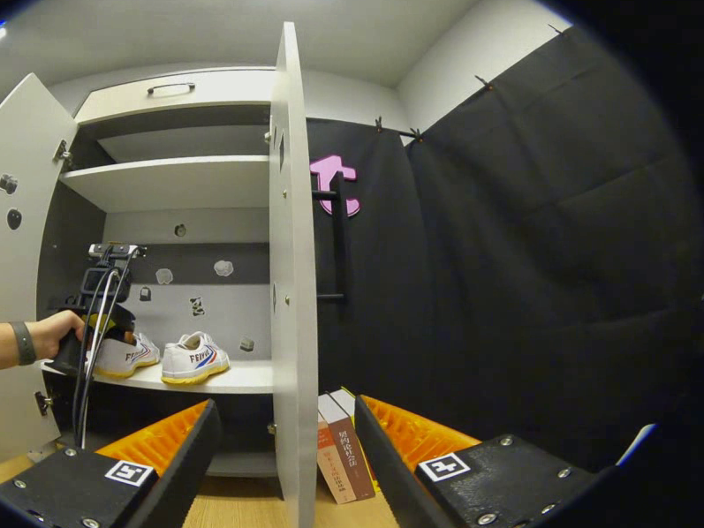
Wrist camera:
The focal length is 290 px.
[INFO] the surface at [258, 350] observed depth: 67.1 centimeters
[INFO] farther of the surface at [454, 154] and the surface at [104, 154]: the surface at [454, 154]
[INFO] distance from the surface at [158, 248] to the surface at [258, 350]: 41.8 centimeters
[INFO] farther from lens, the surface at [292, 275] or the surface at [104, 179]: the surface at [104, 179]
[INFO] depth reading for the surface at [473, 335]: 82.8 centimeters
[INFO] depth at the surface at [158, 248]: 63.1 centimeters
